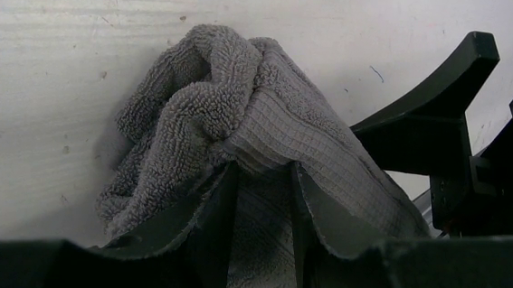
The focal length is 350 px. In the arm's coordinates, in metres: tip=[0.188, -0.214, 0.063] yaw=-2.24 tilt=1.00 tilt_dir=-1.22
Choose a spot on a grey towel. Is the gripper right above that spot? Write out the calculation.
Grey towel: pixel (259, 106)
Where the gripper would land: (263, 166)
Gap right in the picture: about -0.007 m
Gap up in the picture: about 0.026 m
Picture right, in the arm's axes = (cos(yaw), sin(yaw)) = (cos(-2.24), sin(-2.24)) = (-0.620, -0.784)
Picture up, in the arm's axes = (-sin(yaw), cos(yaw)) = (0.784, -0.620)
Move = gap right * picture right + gap up * picture up = -0.007 * (-0.620, -0.784) + 0.026 * (0.784, -0.620) = (0.025, -0.011) m
Goal = tip + move = (0.188, -0.214) + (0.025, -0.011) = (0.213, -0.225) m
Distance to move = sqrt(0.025^2 + (-0.011)^2) = 0.027 m
Lined up (within 0.02 m)? 0.027 >= 0.02, so no
